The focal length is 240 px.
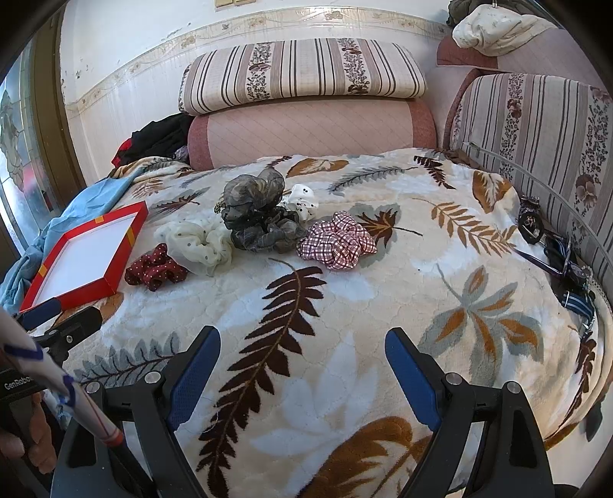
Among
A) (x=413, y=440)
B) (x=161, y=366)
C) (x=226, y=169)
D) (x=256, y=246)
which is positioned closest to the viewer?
(x=413, y=440)

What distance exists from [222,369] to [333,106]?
681 millimetres

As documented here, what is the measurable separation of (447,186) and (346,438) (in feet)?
1.519

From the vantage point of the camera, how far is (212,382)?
6.28 inches

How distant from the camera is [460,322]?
0.570 ft

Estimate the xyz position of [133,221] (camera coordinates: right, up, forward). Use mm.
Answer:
(-305, 78, 339)

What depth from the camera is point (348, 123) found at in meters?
0.579

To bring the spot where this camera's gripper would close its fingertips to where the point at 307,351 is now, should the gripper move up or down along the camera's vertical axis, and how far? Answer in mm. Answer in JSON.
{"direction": "down", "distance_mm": 32}

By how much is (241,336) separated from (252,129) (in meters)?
0.620

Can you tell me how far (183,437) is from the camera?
0.125 meters

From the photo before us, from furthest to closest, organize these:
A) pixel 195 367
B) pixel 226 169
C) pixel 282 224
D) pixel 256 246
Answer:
1. pixel 226 169
2. pixel 282 224
3. pixel 256 246
4. pixel 195 367

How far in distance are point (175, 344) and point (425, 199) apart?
41.6 centimetres

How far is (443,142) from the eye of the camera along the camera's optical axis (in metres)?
0.587

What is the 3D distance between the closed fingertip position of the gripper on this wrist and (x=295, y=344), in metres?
0.062

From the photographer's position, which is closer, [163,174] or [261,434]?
[261,434]

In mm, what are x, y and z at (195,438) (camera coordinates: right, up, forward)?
(-79, -128, 125)

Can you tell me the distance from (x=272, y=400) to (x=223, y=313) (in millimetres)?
99

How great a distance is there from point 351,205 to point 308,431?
0.318 metres

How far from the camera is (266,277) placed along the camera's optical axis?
0.826 feet

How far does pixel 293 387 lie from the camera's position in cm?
15.6

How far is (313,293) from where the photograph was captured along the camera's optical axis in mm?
226

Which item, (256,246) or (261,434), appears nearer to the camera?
(261,434)

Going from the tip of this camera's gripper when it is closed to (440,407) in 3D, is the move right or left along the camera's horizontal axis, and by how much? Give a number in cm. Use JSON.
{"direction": "right", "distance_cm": 4.5}

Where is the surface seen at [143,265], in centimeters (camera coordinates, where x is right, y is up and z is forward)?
(-19.4, -0.1, 24.1)

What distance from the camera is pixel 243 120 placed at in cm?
58.7

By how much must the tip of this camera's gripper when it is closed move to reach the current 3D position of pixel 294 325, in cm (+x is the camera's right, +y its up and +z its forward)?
(-0.8, -1.6, 7.0)

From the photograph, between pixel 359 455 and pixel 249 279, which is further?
pixel 249 279
